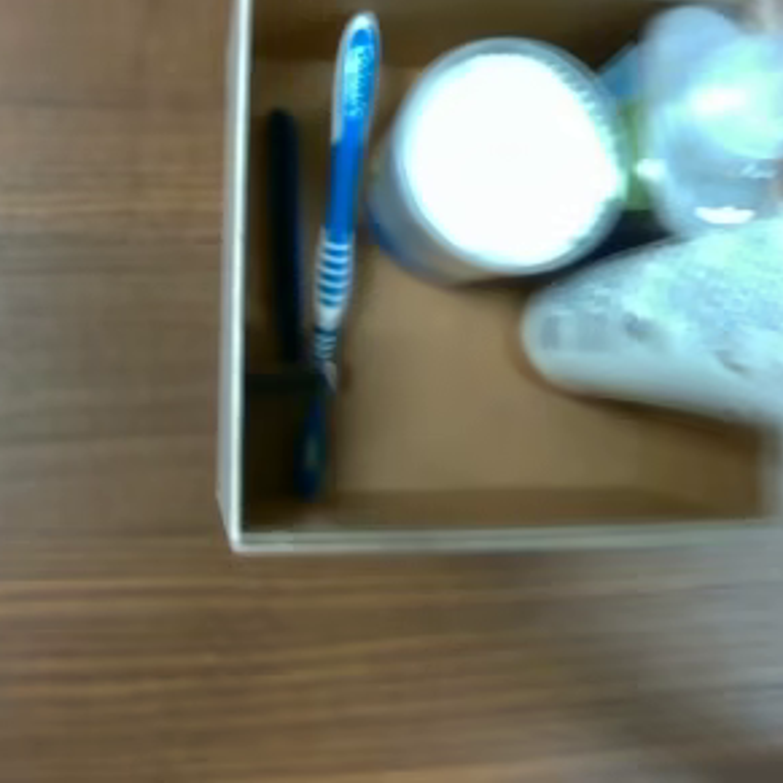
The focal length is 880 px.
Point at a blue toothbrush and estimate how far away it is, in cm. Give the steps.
Pixel: (359, 47)
Opposite edges: (313, 497), (361, 15)
Span in pixels = √((361 − 313)² + (497 − 15)²) = 484 px
Physical span ≈ 18.6 cm
Distance from the camera = focal length × physical span / span in pixels = 880 × 18.6 / 484 = 33.8 cm
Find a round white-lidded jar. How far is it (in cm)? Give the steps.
Pixel: (496, 192)
Opposite edges: (496, 39), (496, 275)
Span in pixels = 275 − 39 = 236 px
Physical span ≈ 7.9 cm
Distance from the camera = focal length × physical span / span in pixels = 880 × 7.9 / 236 = 29.5 cm
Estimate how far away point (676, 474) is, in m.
0.38
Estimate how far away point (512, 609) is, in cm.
36.3
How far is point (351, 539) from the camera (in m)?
0.35
